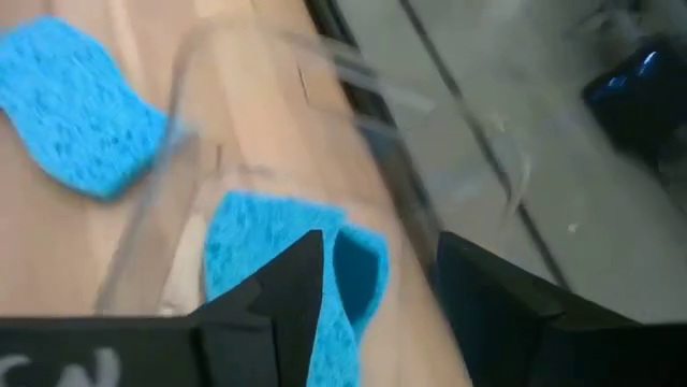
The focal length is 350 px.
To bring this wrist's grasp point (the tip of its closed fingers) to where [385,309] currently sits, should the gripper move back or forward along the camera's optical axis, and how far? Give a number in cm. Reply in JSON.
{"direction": "forward", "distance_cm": 13.3}

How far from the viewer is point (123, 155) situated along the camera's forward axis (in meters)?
0.191

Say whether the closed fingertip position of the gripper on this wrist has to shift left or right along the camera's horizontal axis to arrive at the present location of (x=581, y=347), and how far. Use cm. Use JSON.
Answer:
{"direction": "right", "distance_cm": 2.3}

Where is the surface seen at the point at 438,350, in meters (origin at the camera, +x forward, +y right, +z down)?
(0.246, 0.067, 0.111)

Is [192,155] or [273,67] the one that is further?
[273,67]

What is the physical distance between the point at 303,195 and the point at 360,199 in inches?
1.84

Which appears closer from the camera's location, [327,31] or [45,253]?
[45,253]

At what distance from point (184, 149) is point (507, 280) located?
0.219 m

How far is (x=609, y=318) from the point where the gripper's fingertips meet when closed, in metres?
0.062

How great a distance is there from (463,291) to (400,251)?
18.6 cm

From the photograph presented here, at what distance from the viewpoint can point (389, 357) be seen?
22.8 cm

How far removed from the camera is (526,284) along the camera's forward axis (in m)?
0.070

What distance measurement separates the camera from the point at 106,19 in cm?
24.4

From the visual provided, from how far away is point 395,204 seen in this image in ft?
0.940

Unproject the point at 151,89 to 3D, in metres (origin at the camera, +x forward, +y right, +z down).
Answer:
(0.238, -0.133, -0.072)

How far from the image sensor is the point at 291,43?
30.9 cm

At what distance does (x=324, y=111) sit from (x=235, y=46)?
8.9 centimetres

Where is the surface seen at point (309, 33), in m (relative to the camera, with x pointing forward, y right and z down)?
(0.315, -0.031, -0.146)

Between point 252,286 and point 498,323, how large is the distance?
5.0 cm

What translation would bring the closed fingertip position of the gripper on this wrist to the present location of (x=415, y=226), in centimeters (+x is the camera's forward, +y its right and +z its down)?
(17.7, 4.9, 0.8)

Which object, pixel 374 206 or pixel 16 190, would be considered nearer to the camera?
pixel 16 190

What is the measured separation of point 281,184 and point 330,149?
53 millimetres

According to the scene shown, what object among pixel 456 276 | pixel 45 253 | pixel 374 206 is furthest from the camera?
pixel 374 206

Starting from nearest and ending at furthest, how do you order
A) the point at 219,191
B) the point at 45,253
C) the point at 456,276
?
the point at 456,276
the point at 45,253
the point at 219,191

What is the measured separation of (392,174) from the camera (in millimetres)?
295

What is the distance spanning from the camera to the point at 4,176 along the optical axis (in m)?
0.184

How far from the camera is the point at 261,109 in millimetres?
270
